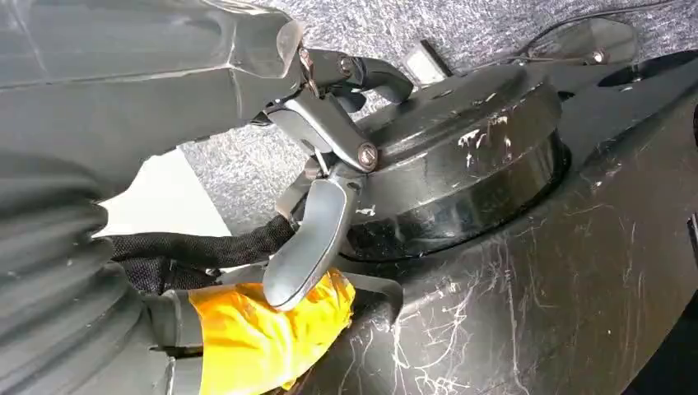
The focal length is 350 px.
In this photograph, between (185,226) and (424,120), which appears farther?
(185,226)

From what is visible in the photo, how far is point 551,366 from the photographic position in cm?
12.1

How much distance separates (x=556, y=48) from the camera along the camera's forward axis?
1.717 feet

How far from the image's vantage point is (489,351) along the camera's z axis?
0.114 meters

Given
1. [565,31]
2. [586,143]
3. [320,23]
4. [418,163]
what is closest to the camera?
[418,163]

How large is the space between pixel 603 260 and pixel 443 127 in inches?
3.06

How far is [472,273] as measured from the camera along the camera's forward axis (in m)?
0.108

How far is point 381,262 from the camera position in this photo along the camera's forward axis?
12.8 cm

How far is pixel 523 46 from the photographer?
1.827 feet

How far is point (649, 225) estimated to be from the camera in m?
0.137

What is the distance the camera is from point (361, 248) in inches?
5.24

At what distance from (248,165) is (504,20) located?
0.808 metres

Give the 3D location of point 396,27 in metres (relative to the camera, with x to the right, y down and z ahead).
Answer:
(0.077, -0.318, 0.650)

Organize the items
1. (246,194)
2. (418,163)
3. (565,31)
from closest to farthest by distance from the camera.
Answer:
(418,163) → (565,31) → (246,194)

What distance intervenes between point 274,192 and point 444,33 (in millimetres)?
686

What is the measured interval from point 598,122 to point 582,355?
98mm

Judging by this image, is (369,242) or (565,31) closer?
(369,242)

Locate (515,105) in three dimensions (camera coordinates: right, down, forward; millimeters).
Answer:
(49, -28, 107)

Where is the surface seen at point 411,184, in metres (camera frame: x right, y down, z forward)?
(0.018, -0.004, 0.109)

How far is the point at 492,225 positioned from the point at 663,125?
0.093m

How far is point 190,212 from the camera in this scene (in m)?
1.262

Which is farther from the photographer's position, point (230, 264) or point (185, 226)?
point (185, 226)

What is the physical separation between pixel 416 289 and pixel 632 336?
0.096 meters
